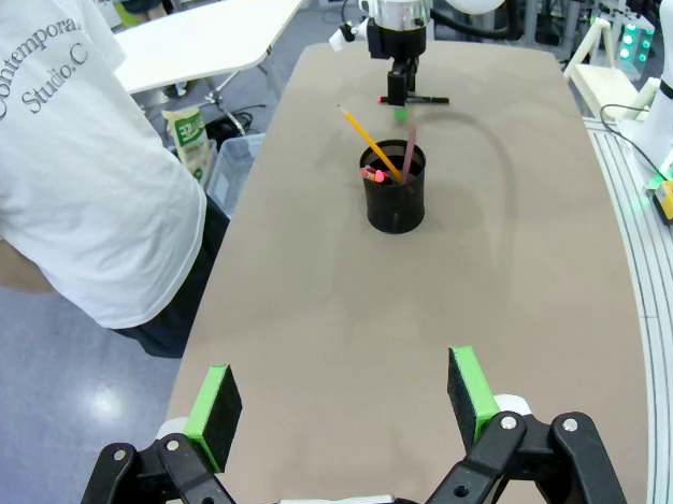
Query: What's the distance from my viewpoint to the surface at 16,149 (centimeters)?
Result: 36.5cm.
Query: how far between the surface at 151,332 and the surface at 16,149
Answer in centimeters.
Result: 46.3cm.
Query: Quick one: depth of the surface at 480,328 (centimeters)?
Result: 44.1cm.
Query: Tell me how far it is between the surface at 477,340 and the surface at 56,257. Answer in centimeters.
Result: 61.4cm.
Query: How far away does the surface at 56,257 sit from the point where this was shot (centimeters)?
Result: 49.8cm.
